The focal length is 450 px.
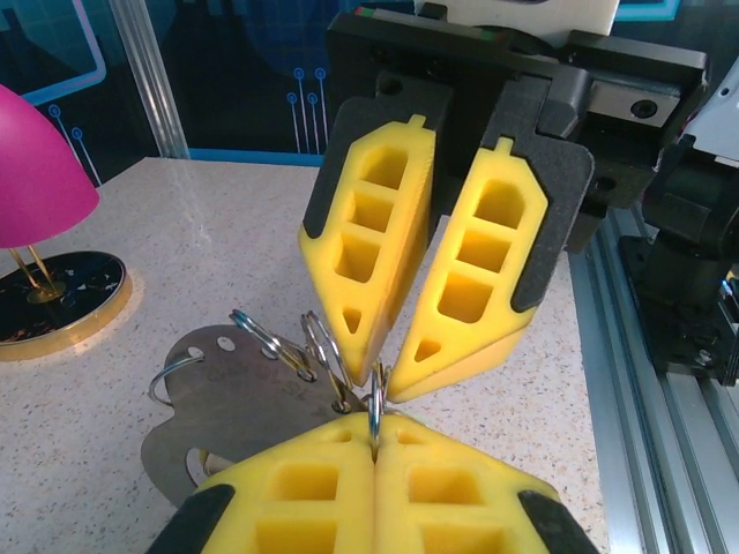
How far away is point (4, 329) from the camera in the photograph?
16.55 inches

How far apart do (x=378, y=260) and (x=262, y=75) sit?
0.74 metres

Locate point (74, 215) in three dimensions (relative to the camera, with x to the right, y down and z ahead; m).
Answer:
(-0.215, -0.044, 0.324)

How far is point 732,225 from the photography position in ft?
1.10

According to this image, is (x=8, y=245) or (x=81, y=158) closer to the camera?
(x=8, y=245)

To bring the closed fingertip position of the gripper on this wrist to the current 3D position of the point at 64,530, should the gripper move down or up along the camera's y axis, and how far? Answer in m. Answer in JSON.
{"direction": "down", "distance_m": 0.131}

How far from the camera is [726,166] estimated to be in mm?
332

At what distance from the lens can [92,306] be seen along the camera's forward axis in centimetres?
44.3

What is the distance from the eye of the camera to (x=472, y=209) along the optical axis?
10.3cm

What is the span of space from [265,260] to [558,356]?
0.33m

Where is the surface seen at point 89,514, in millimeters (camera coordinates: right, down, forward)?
(-187, 159, 298)

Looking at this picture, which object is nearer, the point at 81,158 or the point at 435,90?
the point at 435,90

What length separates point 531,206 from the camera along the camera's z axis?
10.1cm

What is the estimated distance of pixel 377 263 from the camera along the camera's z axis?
10.7cm

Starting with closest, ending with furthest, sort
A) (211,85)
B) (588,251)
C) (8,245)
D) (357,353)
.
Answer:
(357,353), (8,245), (588,251), (211,85)

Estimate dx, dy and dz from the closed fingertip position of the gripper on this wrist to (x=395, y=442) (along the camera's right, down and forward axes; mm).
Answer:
(3, -6, -16)

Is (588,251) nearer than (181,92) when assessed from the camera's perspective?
Yes

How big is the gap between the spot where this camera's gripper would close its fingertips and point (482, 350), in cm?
3.0

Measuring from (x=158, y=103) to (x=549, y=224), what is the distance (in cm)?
85.9

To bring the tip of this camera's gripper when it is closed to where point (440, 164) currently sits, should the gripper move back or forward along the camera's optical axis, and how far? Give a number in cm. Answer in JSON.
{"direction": "forward", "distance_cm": 3.6}

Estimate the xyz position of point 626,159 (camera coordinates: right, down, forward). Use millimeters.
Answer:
(72, -33, 125)

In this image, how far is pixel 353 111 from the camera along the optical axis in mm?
114

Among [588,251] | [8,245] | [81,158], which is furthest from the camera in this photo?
[81,158]

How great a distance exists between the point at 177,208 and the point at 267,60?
287mm

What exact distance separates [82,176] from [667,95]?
1.205 ft

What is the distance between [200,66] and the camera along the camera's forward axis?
2.496ft

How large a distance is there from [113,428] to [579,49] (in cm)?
39.1
